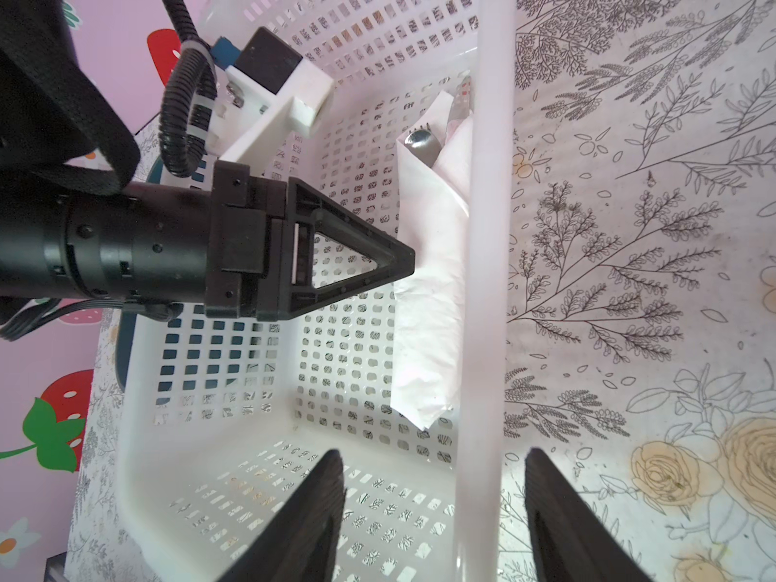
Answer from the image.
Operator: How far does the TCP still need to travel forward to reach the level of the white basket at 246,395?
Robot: 14.2cm along the approach axis.
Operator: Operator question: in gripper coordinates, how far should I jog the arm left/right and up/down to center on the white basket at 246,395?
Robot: Move the gripper 15.2cm left and 11.0cm down.
